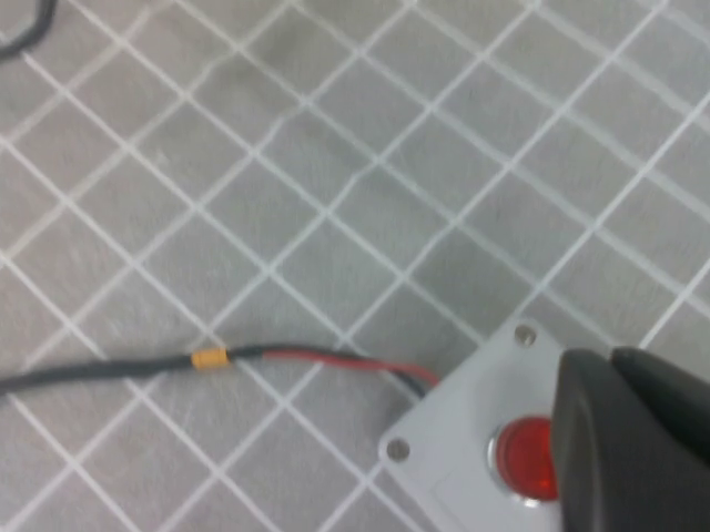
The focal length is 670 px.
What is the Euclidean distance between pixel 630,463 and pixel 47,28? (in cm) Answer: Approx. 35.8 centimetres.
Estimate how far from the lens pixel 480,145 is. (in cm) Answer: Approx. 31.1 centimetres.
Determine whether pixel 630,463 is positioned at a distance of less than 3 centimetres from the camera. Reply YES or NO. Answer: NO.
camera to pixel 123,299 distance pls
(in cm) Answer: Approx. 30.0 centimetres.
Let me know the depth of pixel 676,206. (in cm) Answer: Approx. 29.5 centimetres.
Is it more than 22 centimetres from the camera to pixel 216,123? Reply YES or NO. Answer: YES.
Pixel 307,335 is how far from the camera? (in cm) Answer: Approx. 28.9 centimetres.
